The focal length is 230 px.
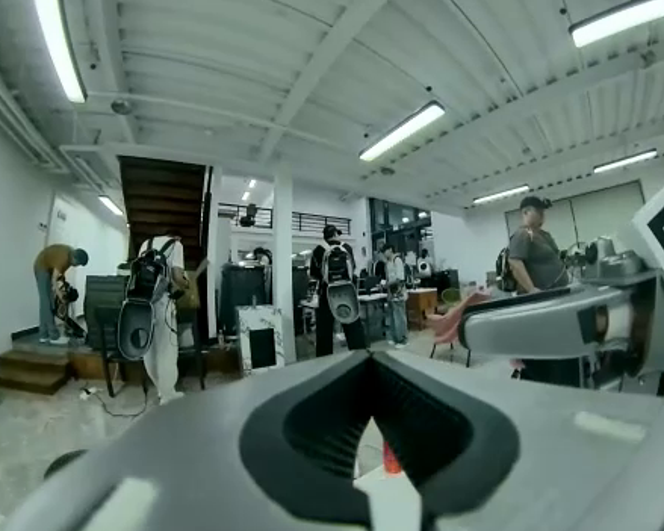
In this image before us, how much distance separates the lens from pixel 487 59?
118.0cm

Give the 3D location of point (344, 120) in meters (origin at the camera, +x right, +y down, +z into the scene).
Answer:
(0.097, -1.619, 2.246)

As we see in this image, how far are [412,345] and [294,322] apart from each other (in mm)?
1778

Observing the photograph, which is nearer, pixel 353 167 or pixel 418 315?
pixel 353 167

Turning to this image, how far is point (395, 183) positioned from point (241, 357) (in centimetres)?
357.0

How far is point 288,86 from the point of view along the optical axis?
1762 millimetres

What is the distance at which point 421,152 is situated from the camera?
274.1 cm

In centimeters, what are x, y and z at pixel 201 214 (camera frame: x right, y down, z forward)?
(-215.7, -79.5, 352.2)

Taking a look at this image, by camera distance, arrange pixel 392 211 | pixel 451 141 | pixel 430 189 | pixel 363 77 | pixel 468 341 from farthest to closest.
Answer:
1. pixel 392 211
2. pixel 430 189
3. pixel 451 141
4. pixel 363 77
5. pixel 468 341

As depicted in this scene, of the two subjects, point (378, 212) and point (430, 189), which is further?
point (378, 212)

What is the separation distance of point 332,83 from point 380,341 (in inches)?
141.68

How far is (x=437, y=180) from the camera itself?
3.794 metres

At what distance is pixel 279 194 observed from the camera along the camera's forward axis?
3.055 meters

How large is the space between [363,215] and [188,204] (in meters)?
3.369

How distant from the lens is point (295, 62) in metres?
1.477

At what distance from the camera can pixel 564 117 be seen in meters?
1.545

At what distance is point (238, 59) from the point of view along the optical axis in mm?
1405
